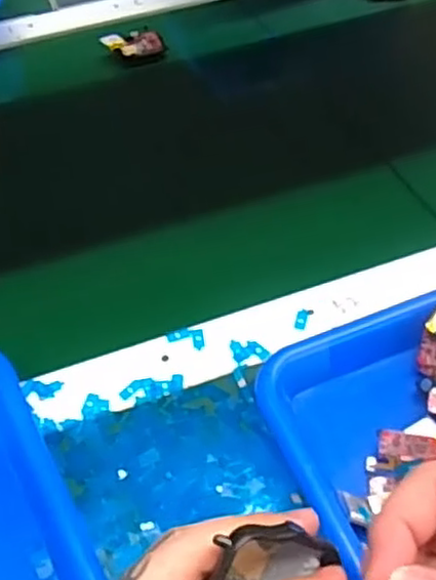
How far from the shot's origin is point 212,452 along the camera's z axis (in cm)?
38.9

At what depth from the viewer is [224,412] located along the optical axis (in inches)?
15.95

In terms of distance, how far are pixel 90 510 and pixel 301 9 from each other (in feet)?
1.78

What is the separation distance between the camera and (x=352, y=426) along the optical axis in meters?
0.40

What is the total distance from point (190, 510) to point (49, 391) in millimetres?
114

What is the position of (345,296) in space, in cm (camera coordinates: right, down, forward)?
(8.4, 0.4, 45.7)

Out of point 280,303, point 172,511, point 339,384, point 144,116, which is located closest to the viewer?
point 172,511

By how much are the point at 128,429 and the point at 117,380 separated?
0.109ft

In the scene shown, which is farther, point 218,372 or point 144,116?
point 144,116

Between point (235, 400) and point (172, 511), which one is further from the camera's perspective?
point (235, 400)

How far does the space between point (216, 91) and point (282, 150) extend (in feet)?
0.35

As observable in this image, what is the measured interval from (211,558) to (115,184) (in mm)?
852

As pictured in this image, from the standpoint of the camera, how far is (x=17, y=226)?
3.576 feet

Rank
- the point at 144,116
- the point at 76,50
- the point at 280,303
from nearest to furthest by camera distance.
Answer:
the point at 280,303, the point at 76,50, the point at 144,116

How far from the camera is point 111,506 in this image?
1.219 ft

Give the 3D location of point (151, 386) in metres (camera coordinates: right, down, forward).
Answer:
(-0.040, 0.058, 0.416)

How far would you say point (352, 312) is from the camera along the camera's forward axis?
1.469 feet

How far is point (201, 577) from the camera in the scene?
0.21 m

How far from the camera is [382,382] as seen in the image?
1.340ft

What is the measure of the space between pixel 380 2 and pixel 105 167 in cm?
47.5

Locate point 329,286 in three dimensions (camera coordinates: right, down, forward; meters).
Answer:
(0.075, -0.002, 0.463)

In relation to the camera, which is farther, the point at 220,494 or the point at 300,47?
the point at 300,47

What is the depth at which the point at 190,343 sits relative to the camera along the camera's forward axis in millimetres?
434
